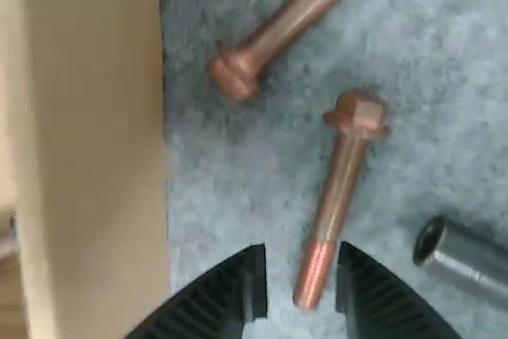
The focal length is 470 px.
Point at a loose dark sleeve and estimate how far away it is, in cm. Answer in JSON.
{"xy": [475, 263], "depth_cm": 14.2}
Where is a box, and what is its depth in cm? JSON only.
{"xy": [92, 138], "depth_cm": 11.3}
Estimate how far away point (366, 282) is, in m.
0.114
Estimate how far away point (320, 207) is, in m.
0.150
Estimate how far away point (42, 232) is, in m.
0.097
